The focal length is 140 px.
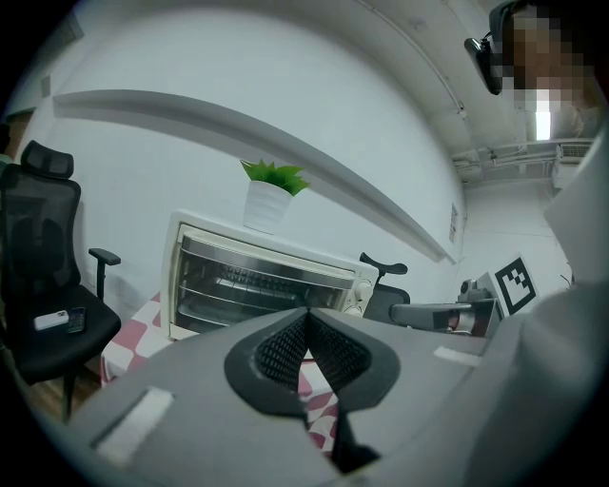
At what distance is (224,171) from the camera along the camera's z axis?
63.0 cm

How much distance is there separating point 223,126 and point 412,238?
5.922 feet

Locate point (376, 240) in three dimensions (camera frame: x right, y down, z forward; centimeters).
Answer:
(55.2, -0.9, 106.6)

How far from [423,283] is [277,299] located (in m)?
1.970

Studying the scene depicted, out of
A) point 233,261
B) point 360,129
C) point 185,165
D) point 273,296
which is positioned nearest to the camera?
point 233,261

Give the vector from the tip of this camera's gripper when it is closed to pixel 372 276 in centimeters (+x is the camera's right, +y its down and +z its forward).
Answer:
(13.9, 2.4, 18.7)

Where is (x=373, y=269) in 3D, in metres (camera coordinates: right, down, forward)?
(0.148, 0.062, 0.296)

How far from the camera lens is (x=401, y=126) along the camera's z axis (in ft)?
3.091

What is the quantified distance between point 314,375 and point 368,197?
1.055 metres

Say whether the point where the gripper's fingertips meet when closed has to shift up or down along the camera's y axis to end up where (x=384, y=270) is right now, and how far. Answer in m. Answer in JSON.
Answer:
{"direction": "down", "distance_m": 0.137}

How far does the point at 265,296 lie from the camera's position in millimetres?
426

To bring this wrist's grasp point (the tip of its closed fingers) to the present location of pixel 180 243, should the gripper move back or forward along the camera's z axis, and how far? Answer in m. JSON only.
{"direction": "forward", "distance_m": 0.079}

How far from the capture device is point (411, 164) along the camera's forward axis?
39.44 inches

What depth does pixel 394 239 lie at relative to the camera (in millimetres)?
1165

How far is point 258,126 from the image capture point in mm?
573

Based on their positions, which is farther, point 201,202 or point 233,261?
point 201,202

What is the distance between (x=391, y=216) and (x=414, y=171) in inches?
18.50

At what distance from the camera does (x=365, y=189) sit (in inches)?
35.06

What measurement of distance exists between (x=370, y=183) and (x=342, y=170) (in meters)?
0.196

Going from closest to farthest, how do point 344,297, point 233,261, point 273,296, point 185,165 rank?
point 233,261
point 344,297
point 273,296
point 185,165

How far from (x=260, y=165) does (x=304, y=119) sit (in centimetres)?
59.9

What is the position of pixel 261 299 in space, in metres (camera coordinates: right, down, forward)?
(-0.135, 0.174, 0.405)

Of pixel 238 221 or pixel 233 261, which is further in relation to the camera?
pixel 238 221

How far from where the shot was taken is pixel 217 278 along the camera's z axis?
0.399 m

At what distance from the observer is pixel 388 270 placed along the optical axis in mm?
855

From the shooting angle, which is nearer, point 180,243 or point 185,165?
point 180,243

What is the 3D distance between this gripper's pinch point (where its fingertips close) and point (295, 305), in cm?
36.0
